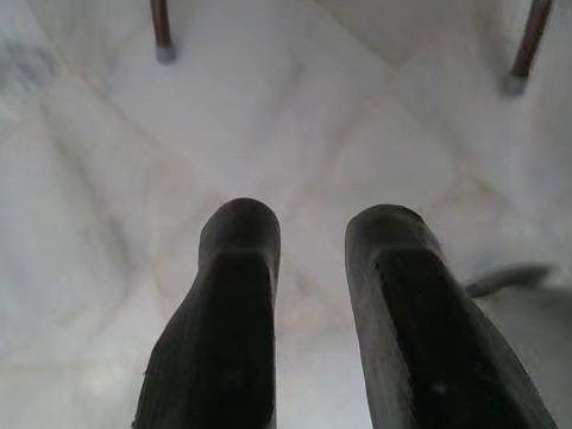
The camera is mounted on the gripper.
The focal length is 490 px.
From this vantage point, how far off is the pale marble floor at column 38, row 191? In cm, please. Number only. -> 67
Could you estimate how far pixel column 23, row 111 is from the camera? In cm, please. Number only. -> 66
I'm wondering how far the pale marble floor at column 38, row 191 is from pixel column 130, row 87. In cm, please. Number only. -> 20
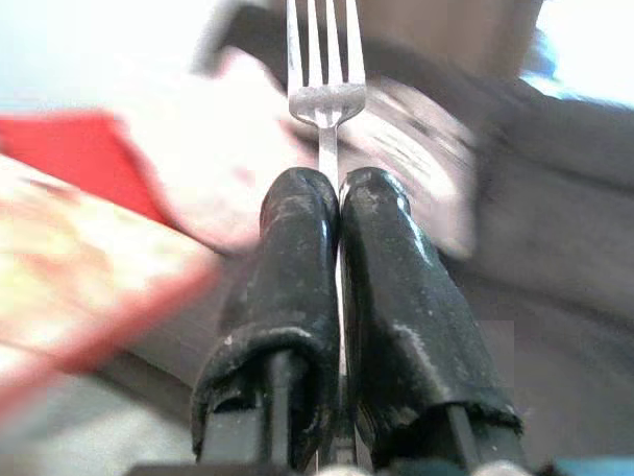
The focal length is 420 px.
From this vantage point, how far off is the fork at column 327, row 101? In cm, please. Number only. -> 12
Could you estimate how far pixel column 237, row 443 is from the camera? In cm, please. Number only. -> 6
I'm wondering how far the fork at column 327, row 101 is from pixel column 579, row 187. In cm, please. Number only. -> 88
